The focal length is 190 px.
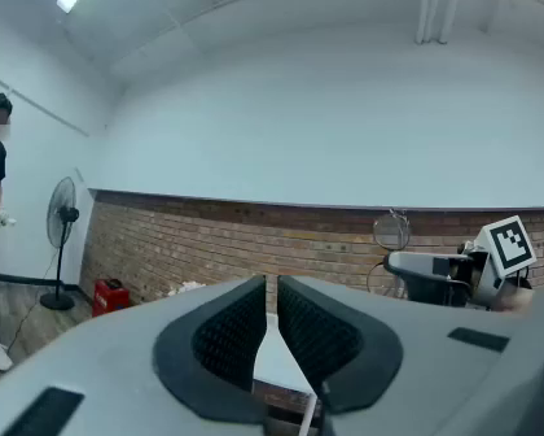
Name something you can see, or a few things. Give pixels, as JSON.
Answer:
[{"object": "glasses", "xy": [391, 230]}]

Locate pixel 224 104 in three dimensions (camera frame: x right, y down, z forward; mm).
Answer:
(-389, -917, 1390)

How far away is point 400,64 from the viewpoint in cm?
98.0

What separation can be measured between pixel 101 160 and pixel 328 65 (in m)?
2.740

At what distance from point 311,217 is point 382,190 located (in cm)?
44.0

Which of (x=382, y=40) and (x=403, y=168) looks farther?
(x=382, y=40)

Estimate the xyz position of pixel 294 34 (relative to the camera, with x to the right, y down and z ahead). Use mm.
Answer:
(227, -1658, 1302)

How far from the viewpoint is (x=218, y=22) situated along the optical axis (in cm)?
125.7

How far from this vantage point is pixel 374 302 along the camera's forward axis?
0.077 metres

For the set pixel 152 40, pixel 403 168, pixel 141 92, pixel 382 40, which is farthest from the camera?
pixel 141 92

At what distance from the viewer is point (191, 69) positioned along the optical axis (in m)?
1.640

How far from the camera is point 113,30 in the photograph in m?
1.167

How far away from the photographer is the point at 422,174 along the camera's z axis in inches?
35.18

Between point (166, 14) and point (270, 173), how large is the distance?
1956mm

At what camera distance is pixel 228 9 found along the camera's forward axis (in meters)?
1.127

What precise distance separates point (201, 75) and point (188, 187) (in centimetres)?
121.6

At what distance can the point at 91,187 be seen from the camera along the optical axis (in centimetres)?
187.0

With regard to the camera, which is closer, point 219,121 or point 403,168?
point 403,168
